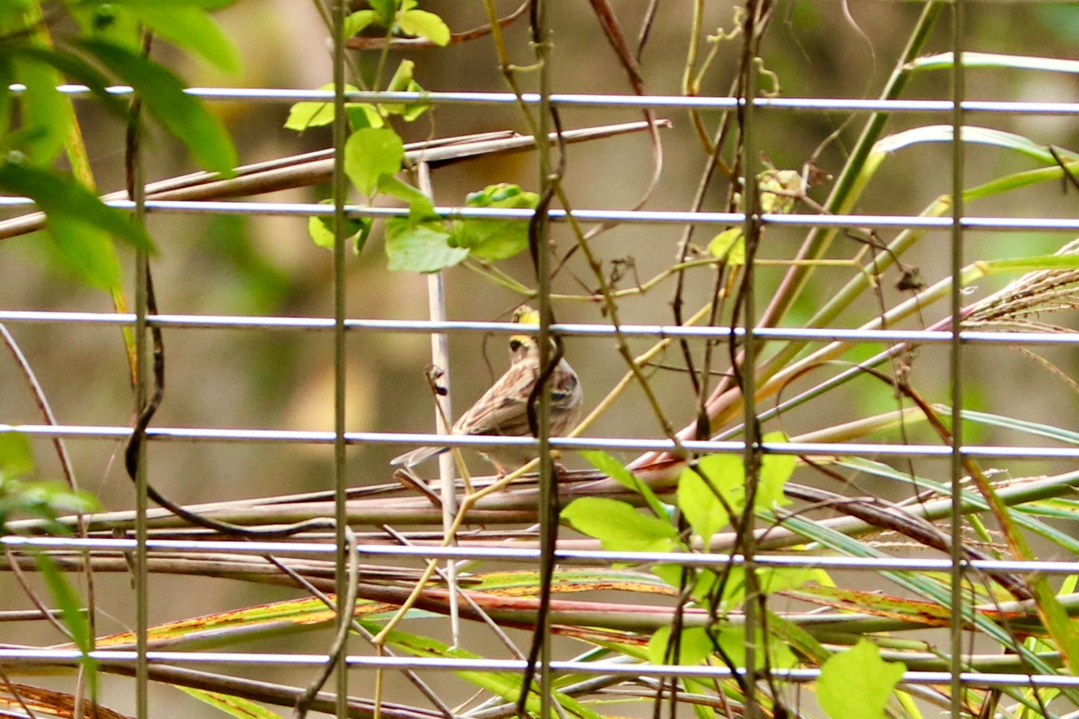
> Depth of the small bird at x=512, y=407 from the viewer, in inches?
Looks like 45.2 inches.
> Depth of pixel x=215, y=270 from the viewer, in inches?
Looks like 52.9 inches.
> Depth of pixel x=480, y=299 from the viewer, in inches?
Looks like 53.3 inches.
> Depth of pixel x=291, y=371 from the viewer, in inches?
Looks like 54.2 inches.
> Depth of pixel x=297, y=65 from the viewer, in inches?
Looks like 51.5 inches.
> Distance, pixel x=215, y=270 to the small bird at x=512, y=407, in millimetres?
Approximately 344 millimetres.
